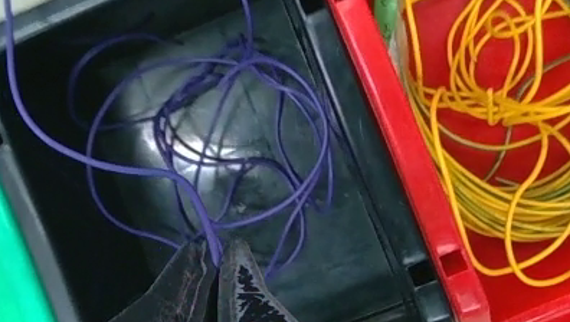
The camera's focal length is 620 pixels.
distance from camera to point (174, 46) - 26 centimeters.
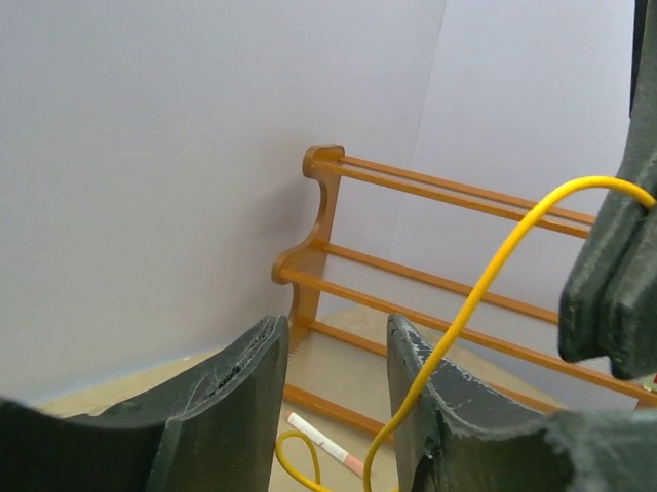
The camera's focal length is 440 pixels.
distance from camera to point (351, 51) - 63 centimeters.
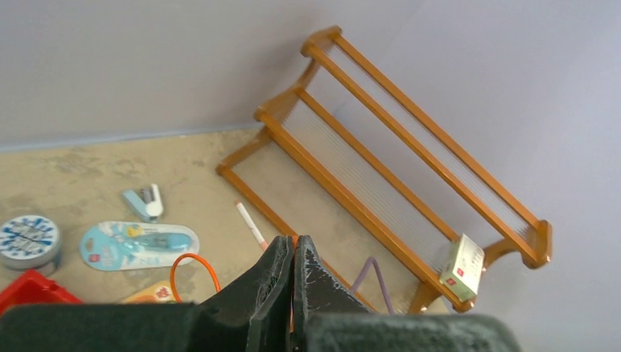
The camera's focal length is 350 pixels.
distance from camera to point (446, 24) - 72 centimeters.
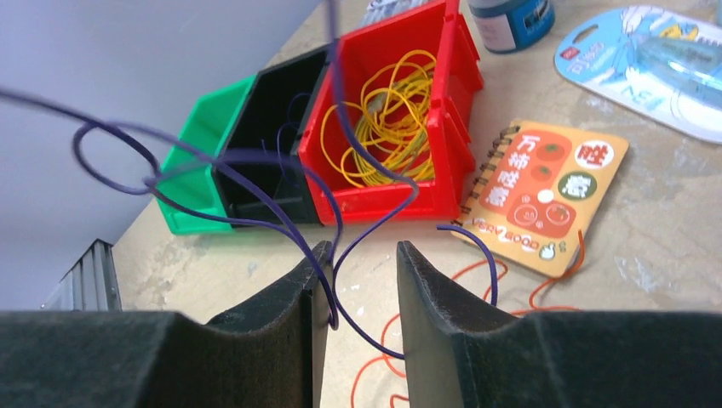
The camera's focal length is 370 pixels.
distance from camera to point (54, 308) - 60 centimeters.
